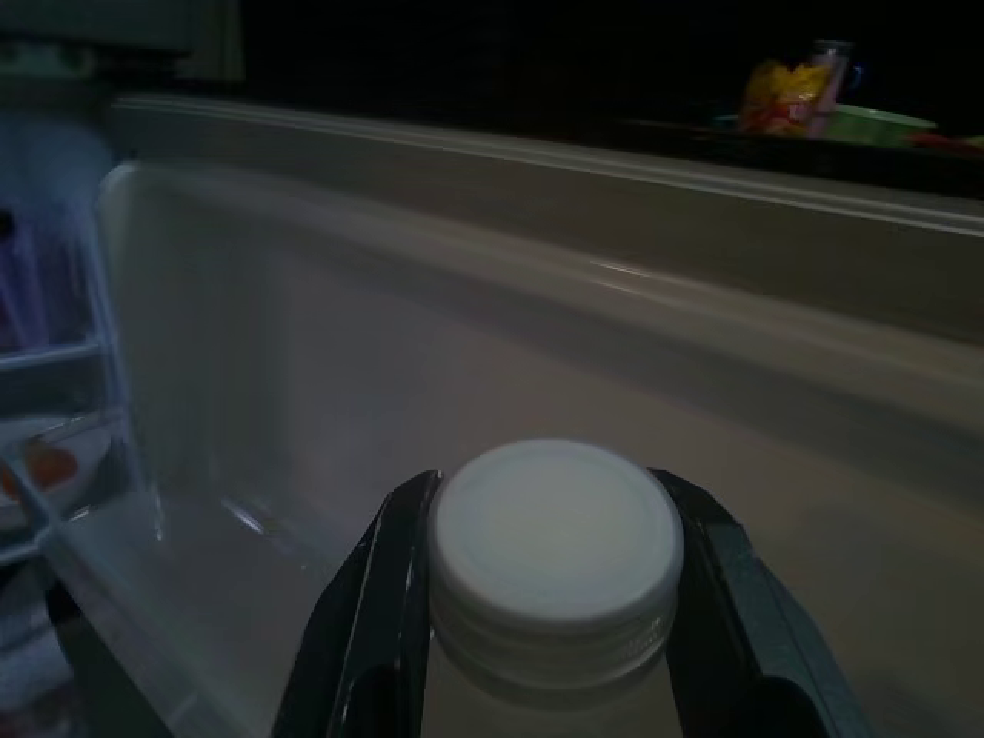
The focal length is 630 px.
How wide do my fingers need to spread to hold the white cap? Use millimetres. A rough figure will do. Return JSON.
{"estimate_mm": 32}
